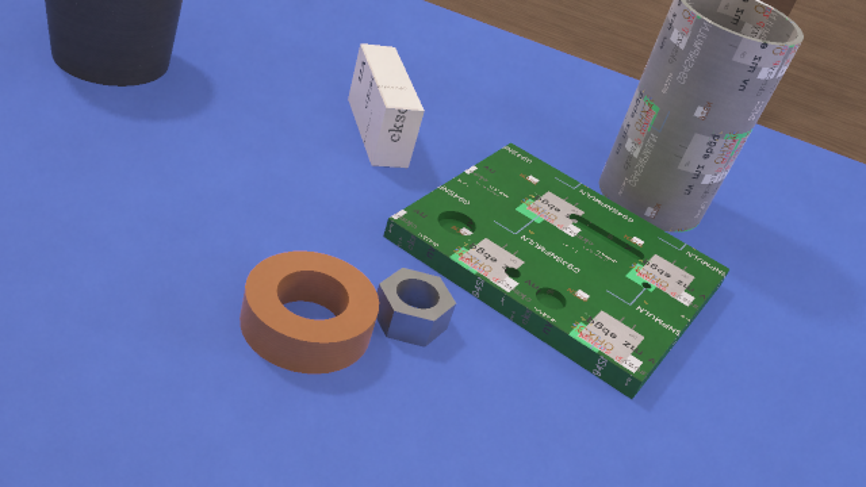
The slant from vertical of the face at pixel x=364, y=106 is 0 degrees.
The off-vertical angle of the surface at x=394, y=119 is 0 degrees.
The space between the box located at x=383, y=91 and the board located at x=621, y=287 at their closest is 1.2 inches.
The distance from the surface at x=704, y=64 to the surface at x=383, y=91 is 6.9 inches.
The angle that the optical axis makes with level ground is 36 degrees.
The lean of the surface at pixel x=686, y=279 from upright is 90 degrees.
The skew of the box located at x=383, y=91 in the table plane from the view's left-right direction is 75 degrees.
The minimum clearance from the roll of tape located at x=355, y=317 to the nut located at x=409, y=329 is 0.2 inches.
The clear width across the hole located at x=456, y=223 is 0.8 inches.
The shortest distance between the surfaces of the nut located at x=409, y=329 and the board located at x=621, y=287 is 0.9 inches.
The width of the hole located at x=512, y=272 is 0.3 inches.
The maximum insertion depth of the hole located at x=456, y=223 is 0.2 inches.
